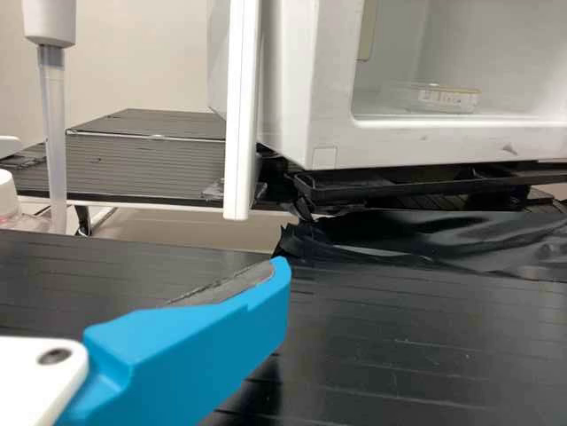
Operator: depth of the spot at pixel (545, 167)
Use m. No need to be exact. Answer in a sentence.
Robot: Along the camera's viewing axis, the spot at pixel (545, 167) is 0.39 m out.
Operator: what is distance of the spot at pixel (22, 111) to the camera
Use m. No need to be exact. Answer in a sentence.
Robot: Judging by eye, the spot at pixel (22, 111) is 1.07 m from the camera.
Operator: From the camera's point of view, which is nearer: the spot at pixel (509, 107) or the spot at pixel (191, 92)? Answer in a sentence.
Robot: Of the spot at pixel (509, 107) and the spot at pixel (191, 92), nearest the camera position is the spot at pixel (509, 107).
Operator: Would the spot at pixel (190, 91) be more than 2 m from the camera in this shot?
Robot: No.
Operator: Let me know the depth of the spot at pixel (97, 100). Use m. No need to be exact. Answer in a sentence.
Robot: The spot at pixel (97, 100) sits 1.07 m from the camera.
Operator: In this photo, does the spot at pixel (351, 23) lie less than 0.1 m from the point the shot was taken from?
Robot: No.
Operator: I'm wondering how far the spot at pixel (545, 167) is from the spot at pixel (191, 92). Use m. No need to be exact. Answer in a sentence.
Robot: In the real scene, the spot at pixel (191, 92) and the spot at pixel (545, 167) are separated by 0.88 m, point to point.
